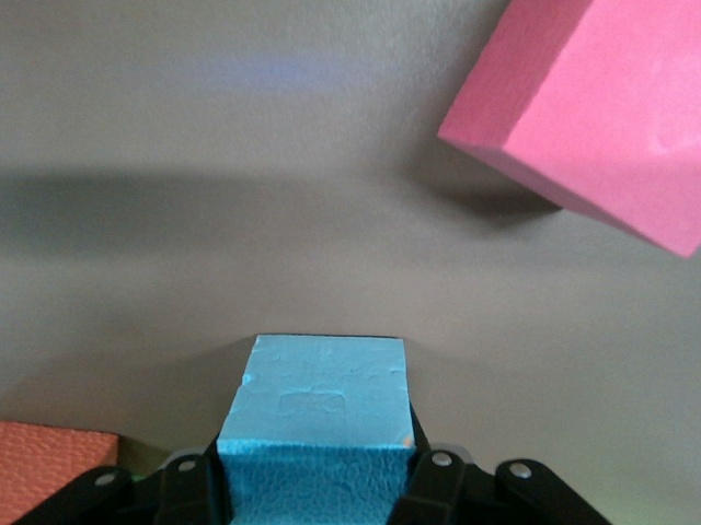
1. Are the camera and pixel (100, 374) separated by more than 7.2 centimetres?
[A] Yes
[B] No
[A]
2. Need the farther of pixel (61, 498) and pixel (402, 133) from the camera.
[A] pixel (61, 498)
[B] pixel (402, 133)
[B]
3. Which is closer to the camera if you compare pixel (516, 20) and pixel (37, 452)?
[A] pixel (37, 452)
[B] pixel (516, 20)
[B]
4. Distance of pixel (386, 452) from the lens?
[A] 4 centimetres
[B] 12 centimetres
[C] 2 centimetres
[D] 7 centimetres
[B]
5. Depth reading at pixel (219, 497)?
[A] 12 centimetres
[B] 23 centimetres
[A]
